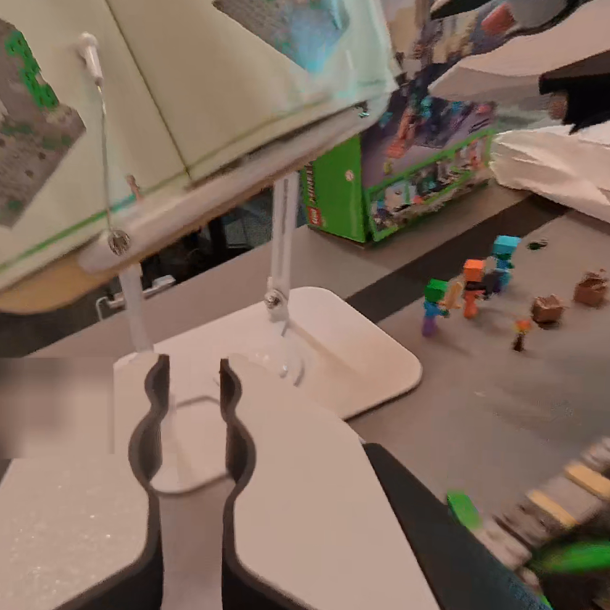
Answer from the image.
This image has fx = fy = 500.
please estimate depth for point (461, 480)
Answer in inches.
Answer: about 12.5in
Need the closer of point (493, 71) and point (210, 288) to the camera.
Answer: point (493, 71)
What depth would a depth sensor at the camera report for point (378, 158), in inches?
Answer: about 20.9in
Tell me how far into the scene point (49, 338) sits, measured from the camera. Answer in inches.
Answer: about 67.3in
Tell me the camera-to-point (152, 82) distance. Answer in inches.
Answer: about 10.4in
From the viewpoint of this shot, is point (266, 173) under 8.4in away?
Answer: no
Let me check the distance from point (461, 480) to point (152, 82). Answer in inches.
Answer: about 11.2in
